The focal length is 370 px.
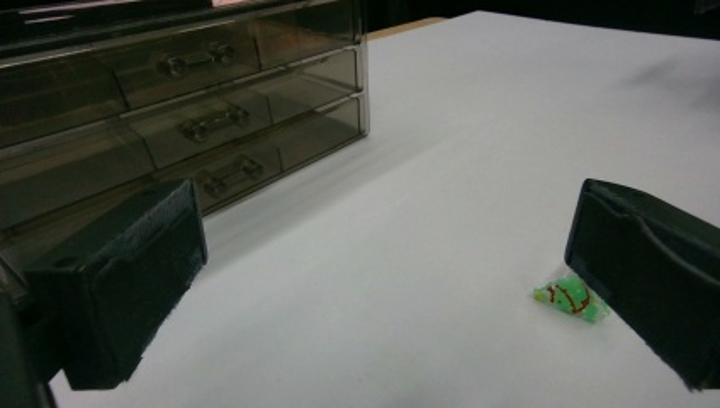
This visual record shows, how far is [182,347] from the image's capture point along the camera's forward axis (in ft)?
0.478

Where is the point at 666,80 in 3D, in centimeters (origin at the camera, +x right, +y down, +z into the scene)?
(31.9, -12.7, 37.8)

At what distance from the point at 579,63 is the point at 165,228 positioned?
0.501 meters

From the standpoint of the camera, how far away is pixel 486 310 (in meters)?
0.155

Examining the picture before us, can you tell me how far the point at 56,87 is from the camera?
5.83 inches

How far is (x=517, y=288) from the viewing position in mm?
164

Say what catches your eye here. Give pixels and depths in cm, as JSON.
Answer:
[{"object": "trinket", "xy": [571, 298], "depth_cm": 15.0}]

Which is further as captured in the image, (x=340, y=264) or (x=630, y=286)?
(x=340, y=264)

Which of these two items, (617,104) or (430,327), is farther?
(617,104)

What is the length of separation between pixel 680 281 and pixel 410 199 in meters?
0.164

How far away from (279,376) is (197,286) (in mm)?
64

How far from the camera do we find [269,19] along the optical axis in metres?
0.197

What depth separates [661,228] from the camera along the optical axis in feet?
0.212

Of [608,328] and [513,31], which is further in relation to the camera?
[513,31]

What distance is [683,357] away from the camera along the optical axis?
0.061 meters

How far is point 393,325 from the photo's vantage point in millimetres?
151

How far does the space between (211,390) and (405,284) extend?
8.8cm

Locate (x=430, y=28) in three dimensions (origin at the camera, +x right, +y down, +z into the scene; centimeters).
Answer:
(12.2, -29.7, 62.1)
